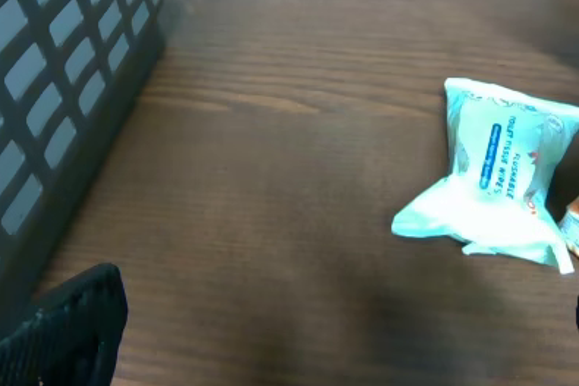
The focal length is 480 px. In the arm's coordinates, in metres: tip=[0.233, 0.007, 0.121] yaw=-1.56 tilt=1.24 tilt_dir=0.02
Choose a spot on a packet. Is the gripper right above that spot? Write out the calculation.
Packet: at (512, 129)
Where the gripper would land: below the picture
Error right in the picture ≈ 0.084 m
Error up in the picture ≈ 0.128 m
Picture right, in the arm's axes = (cos(yaw), sin(yaw)) = (cos(-1.56), sin(-1.56)) = (0.011, -1.000)
Picture up, in the arm's axes = (-sin(yaw), cos(yaw)) = (1.000, 0.011)
Move = error right * picture right + error up * picture up = 0.084 * (0.011, -1.000) + 0.128 * (1.000, 0.011) = (0.129, -0.083) m
Goal = tip + move = (0.233, 0.007) + (0.129, -0.083) = (0.362, -0.076) m
Length of the move = sqrt(0.129^2 + (-0.083)^2) = 0.153 m
Lined up (within 0.02 m)? 0.153 >= 0.02, so no
